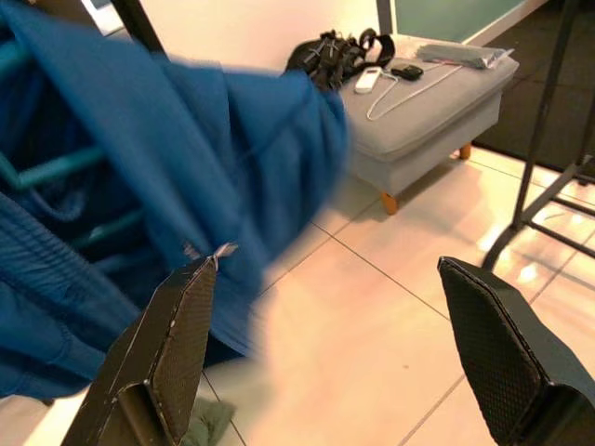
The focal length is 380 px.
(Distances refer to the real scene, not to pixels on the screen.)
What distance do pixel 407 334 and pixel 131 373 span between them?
897 millimetres

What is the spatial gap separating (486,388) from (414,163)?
0.964 meters

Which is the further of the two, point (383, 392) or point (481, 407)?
point (383, 392)

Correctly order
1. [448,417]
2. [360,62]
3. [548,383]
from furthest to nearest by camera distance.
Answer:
[360,62] → [448,417] → [548,383]

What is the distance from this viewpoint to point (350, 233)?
1141mm

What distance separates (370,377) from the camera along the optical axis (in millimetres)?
833

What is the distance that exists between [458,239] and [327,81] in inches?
22.11

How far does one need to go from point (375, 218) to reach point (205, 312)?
108.2 cm

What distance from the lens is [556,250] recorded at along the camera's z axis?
3.059 ft

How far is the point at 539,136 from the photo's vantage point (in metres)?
0.740

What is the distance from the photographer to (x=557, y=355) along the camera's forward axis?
0.071 metres

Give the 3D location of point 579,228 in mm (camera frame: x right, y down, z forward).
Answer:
(717, 29, 956)

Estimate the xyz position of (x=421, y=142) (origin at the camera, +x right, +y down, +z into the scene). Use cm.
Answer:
(30.8, -18.7, 94.3)

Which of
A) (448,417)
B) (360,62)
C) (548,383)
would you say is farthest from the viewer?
(360,62)

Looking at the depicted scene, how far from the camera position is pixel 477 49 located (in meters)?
1.041

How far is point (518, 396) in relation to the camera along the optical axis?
0.238ft

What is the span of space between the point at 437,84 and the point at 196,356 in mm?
1037

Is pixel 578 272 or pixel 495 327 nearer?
pixel 495 327

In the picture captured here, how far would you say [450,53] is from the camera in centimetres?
106.3

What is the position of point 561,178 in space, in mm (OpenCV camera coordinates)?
(669, -97, 955)

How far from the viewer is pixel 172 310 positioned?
8.0 centimetres

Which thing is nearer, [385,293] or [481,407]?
[481,407]
